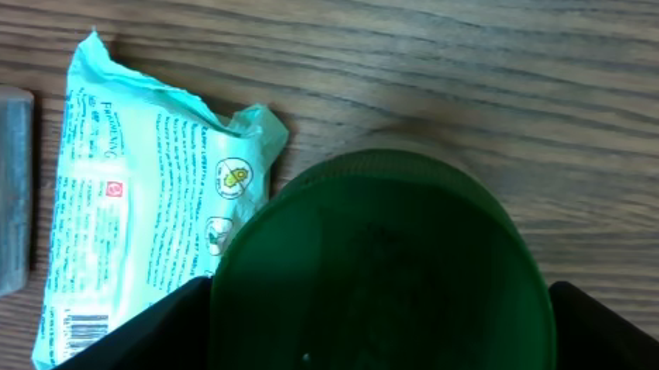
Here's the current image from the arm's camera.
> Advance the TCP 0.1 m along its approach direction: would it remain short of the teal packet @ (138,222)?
No
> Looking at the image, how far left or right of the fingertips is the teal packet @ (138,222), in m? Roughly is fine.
0.08 m to the left
